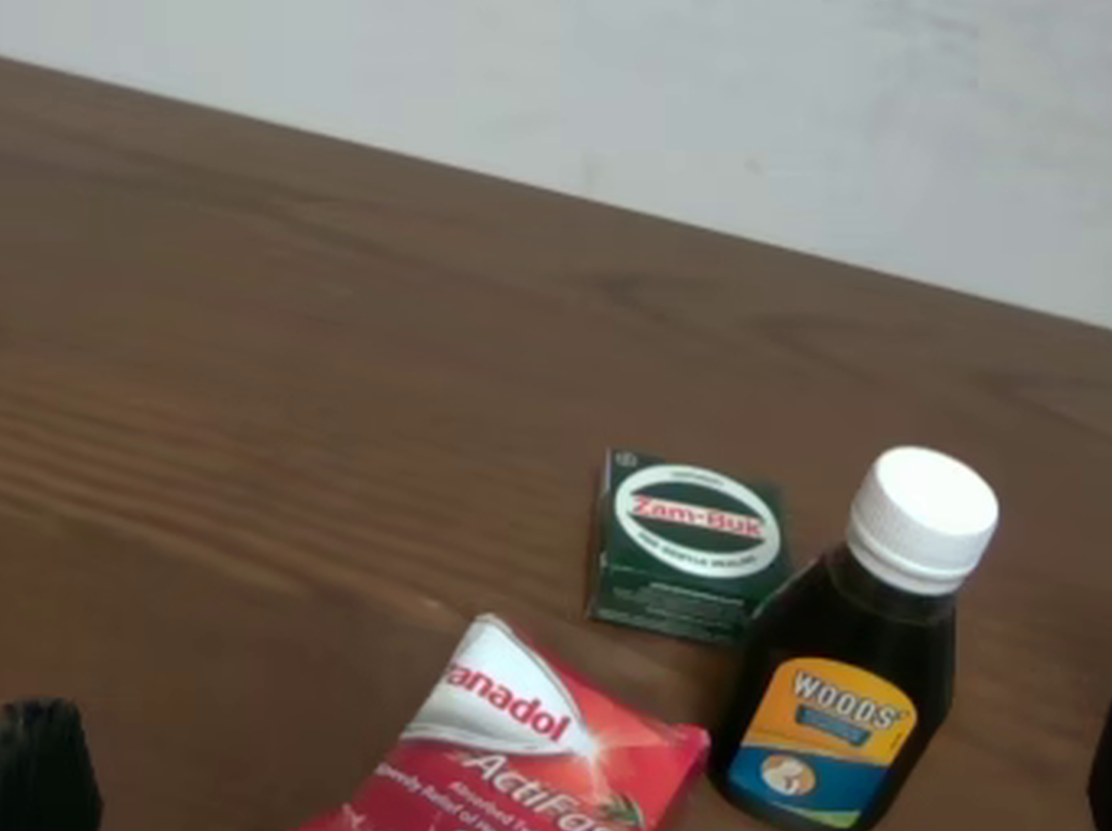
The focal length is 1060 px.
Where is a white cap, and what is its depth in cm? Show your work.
Pixel: (927, 500)
Edge pixels: (890, 584), (951, 461)
Size in pixels = sqrt((951 - 890)^2 + (584 - 461)^2) = 137 px
Actual size: about 3.2 cm
Distance from the camera = focal length * actual size / size in pixels = 1060 * 3.2 / 137 = 24.8 cm
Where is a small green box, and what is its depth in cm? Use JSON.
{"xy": [686, 568], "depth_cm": 33.0}
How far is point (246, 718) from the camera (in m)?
0.285
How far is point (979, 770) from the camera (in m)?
0.318
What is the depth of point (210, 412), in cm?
39.2
